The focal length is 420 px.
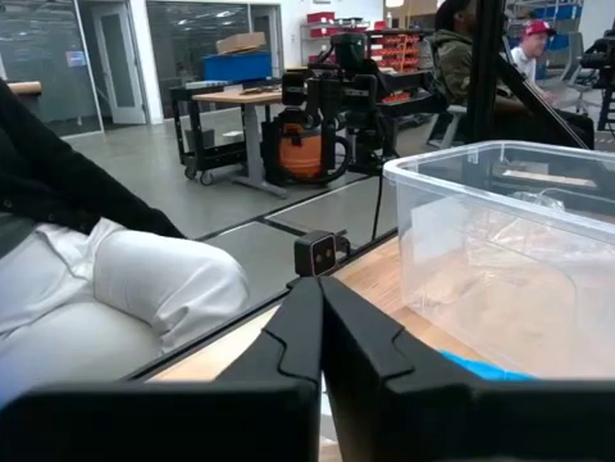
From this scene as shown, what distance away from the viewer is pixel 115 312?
556mm

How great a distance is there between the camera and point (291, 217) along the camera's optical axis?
2.816 m

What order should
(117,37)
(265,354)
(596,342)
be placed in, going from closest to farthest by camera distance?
(265,354) → (596,342) → (117,37)

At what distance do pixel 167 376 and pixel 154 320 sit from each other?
0.635 ft

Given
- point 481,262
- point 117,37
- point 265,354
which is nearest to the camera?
point 265,354

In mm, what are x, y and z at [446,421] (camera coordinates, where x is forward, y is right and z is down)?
(42, 14, 19)

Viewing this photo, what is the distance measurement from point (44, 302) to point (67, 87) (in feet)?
15.986

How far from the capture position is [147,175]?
12.870ft

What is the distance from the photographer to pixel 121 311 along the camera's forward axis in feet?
1.852

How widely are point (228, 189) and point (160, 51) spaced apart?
2450mm

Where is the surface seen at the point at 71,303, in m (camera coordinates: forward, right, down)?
(0.554, -0.329, 0.101)

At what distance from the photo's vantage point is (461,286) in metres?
0.379

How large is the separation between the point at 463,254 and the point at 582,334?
101 millimetres

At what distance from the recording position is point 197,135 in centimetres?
350.0

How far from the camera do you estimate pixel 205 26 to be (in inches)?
186.08

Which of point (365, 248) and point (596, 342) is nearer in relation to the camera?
point (596, 342)

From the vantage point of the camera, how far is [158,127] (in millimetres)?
5214

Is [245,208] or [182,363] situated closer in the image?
[182,363]

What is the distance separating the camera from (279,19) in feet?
15.902

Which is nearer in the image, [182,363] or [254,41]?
[182,363]

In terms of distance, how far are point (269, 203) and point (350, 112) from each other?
2205 mm

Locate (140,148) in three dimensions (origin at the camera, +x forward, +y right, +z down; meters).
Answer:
(4.883, -2.021, -0.998)

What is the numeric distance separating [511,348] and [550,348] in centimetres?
3.1
